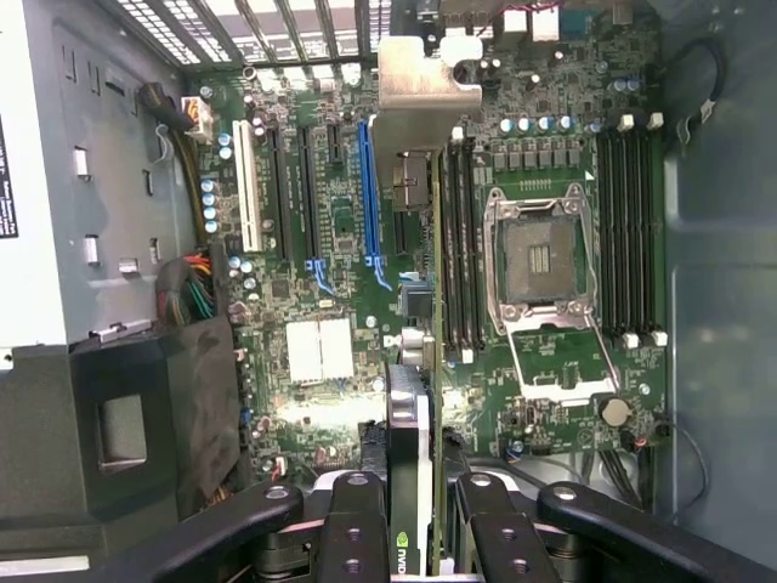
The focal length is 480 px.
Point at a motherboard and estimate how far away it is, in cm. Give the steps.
Location: (551, 284)
Edge pixels: (230, 261), (660, 224)
Apparent size = sqrt((660 - 230)**2 + (261 - 224)**2) = 432 px
Physical size ~ 30.1 cm
Distance = focal length * physical size / apparent size = 480 * 30.1 / 432 = 33.4 cm
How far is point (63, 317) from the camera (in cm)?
19.0
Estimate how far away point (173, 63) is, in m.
0.304
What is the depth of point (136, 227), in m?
0.254
